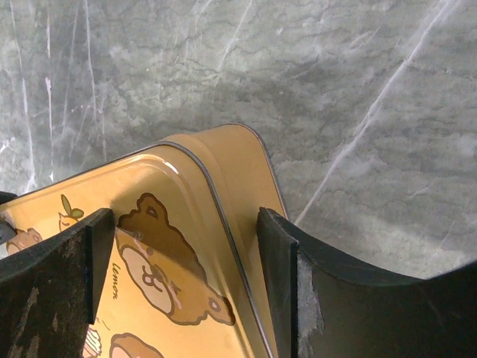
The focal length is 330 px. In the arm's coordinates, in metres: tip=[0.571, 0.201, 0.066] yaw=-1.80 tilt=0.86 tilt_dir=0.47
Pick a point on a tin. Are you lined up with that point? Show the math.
Tin: pixel (186, 189)
Spot straight below the gripper: (185, 214)
Gap right in the image ≈ 0.016 m
Gap up in the image ≈ 0.019 m
Image right, in the arm's axes = (cos(yaw), sin(yaw)) = (cos(-1.80), sin(-1.80)) = (-0.227, -0.974)
Image up, in the arm's axes = (-sin(yaw), cos(yaw)) = (0.974, -0.227)
Move = gap right × image right + gap up × image up = 0.016 × (-0.227, -0.974) + 0.019 × (0.974, -0.227) = (0.015, -0.020) m
Goal = tip + move = (0.571, 0.201) + (0.015, -0.020) = (0.586, 0.181) m
Length of the move = √(0.015² + (-0.020)²) = 0.025 m
Lined up (within 0.02 m)? 0.025 ≥ 0.02, so no
